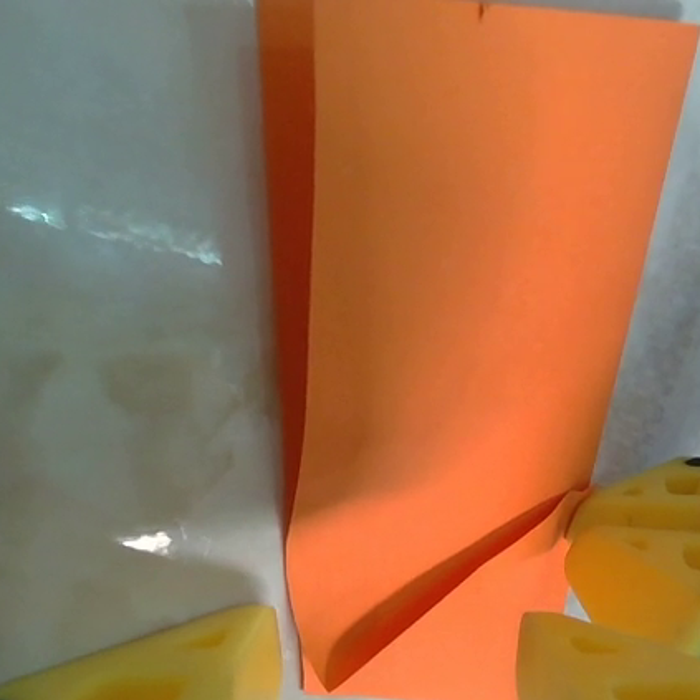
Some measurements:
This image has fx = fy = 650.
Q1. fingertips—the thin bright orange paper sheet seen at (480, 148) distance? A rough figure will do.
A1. 0.07 m

